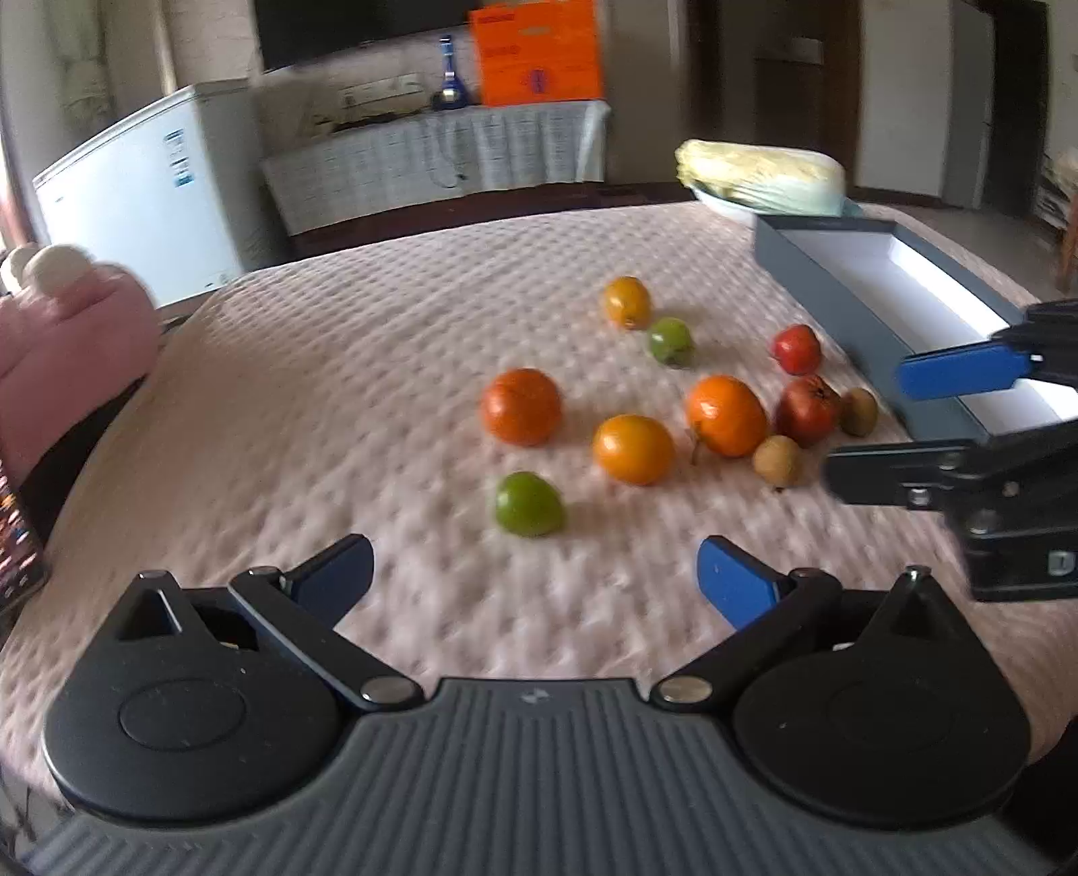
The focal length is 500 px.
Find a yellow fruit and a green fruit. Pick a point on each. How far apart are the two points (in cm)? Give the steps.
Yellow fruit: pixel (626, 302), depth ≈ 31.3 cm
Green fruit: pixel (529, 509), depth ≈ 20.2 cm
Difference across the image ≈ 12.7 cm
Depth difference = 31.3 − 20.2 = 11.1 cm
Total distance = √(difference across the image² + depth difference²) = √(12.7² + 11.1²) = 16.9 cm
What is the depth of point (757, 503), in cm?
21.6
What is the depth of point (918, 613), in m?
0.068
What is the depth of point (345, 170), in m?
1.542
